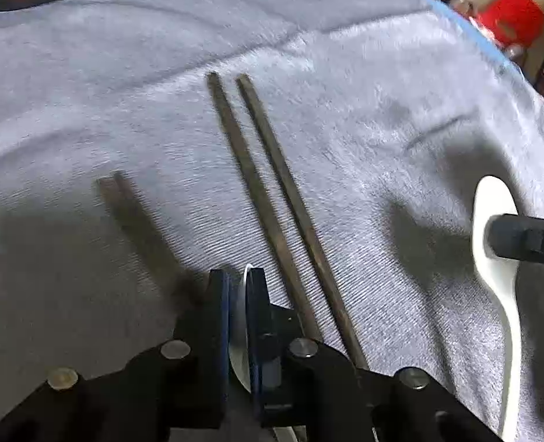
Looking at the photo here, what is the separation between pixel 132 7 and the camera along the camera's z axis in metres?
0.216

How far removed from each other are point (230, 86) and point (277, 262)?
10.8 centimetres

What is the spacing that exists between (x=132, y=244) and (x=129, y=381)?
0.084 meters

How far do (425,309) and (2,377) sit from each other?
0.615ft

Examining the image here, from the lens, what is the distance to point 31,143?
0.488 ft

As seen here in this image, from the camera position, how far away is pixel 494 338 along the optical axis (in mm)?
161

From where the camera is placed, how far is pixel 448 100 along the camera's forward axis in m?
0.246

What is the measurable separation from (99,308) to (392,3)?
381 mm

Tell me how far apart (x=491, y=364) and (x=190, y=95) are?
22.1 cm

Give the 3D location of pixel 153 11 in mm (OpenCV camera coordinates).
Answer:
(-84, -152, 218)

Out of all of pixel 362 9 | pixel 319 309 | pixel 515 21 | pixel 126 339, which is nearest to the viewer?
pixel 126 339

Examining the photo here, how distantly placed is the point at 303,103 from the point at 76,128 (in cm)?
12.8

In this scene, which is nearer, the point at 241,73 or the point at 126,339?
the point at 126,339

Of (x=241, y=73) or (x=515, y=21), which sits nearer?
(x=241, y=73)

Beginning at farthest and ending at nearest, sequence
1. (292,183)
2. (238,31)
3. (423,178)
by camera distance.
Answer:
1. (238,31)
2. (423,178)
3. (292,183)

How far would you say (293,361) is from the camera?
7.8 cm

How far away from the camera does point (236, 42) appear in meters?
0.217

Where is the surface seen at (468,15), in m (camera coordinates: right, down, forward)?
(0.914, -0.875, 1.228)

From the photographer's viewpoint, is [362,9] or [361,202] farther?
[362,9]

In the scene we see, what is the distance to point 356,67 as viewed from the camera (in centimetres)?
23.3

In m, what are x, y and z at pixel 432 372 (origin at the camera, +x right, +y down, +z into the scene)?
(0.077, 0.072, 0.146)

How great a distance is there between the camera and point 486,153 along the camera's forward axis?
22.8cm

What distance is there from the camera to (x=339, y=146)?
192 mm
